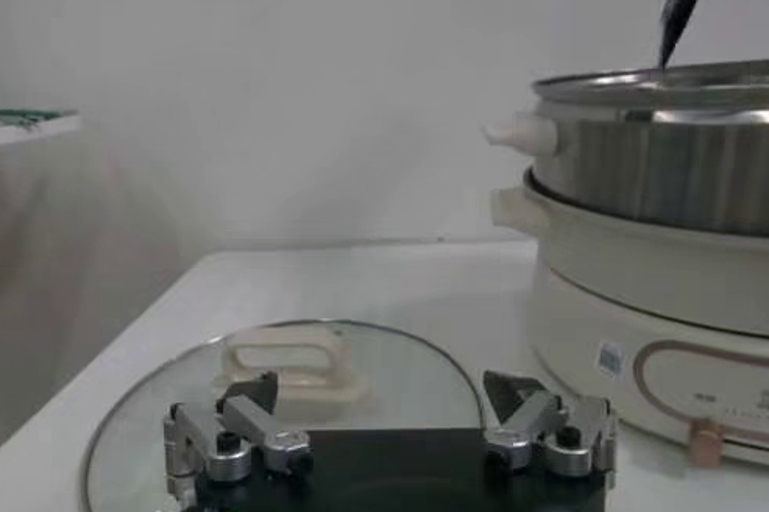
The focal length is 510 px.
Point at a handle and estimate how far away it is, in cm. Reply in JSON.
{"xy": [529, 133], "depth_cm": 34.6}
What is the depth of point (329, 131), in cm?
68.9
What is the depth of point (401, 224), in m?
0.726
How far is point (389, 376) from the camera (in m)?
0.426
